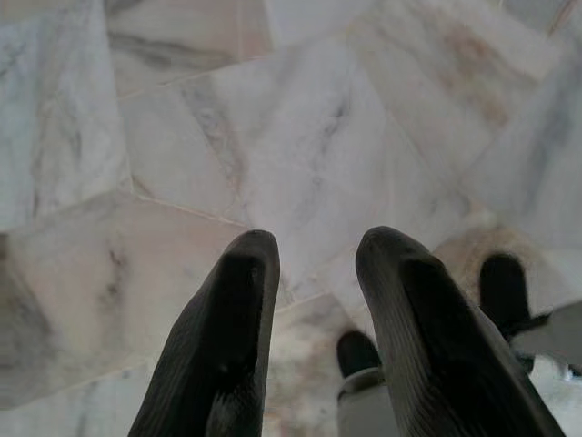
In the actual world, the point at (62, 131) is how far from the point at (562, 139) in cm? 94.6 centimetres
Find the depth of the point at (562, 139). I need it in cm. 65.7 centimetres
I'd like to know the distance between the point at (299, 409) and the point at (83, 365). I need it in cm. 39.9 centimetres
The point at (299, 409) — depth in cm? 63.2 centimetres
What's the distance from my viewpoint to the point at (216, 118) in cm? 70.1 centimetres
How long would a straight line from the point at (216, 118) to the point at (558, 104) be in cm? 62.7 centimetres
